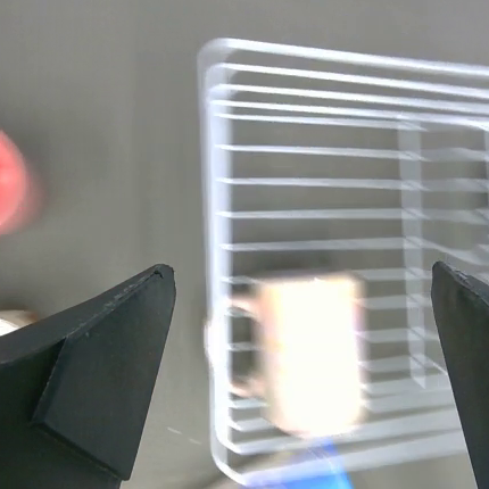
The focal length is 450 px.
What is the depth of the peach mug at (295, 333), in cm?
33.3
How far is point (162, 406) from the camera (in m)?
0.390
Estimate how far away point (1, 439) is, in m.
0.066
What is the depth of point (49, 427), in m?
0.078
